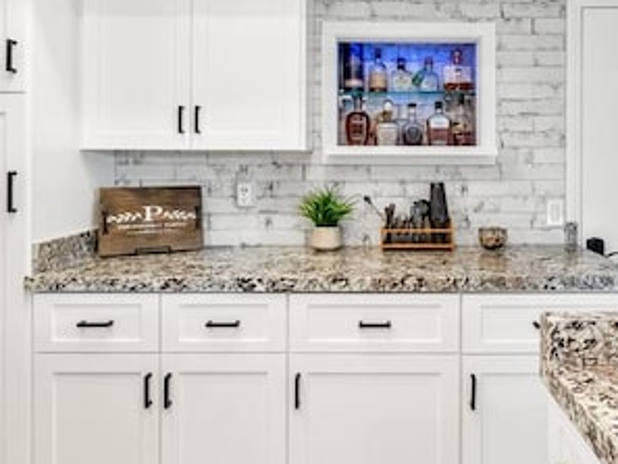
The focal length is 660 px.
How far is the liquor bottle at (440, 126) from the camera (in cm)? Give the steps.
Opposite edges: (438, 100), (439, 146)
Physical size ≈ 20.8 cm
Size in pixels = √((439 − 438)² + (146 − 100)²) = 46 px
Distance = focal length × physical size ÷ size in pixels = 660 × 20.8 ÷ 46 = 298.4 cm
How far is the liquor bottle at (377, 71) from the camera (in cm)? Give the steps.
Opposite edges: (377, 45), (375, 92)
Physical size ≈ 21.6 cm
Size in pixels = √((377 − 375)² + (92 − 45)²) = 47 px
Distance = focal length × physical size ÷ size in pixels = 660 × 21.6 ÷ 47 = 303.3 cm
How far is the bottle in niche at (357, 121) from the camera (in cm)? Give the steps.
Opposite edges: (356, 98), (358, 146)
Physical size ≈ 21.8 cm
Size in pixels = √((358 − 356)² + (146 − 98)²) = 48 px
Distance = focal length × physical size ÷ size in pixels = 660 × 21.8 ÷ 48 = 299.8 cm
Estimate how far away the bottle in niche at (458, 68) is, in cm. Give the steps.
Opposite edges: (458, 45), (458, 91)
Physical size ≈ 21.4 cm
Size in pixels = 91 − 45 = 46 px
Distance = focal length × physical size ÷ size in pixels = 660 × 21.4 ÷ 46 = 307.0 cm
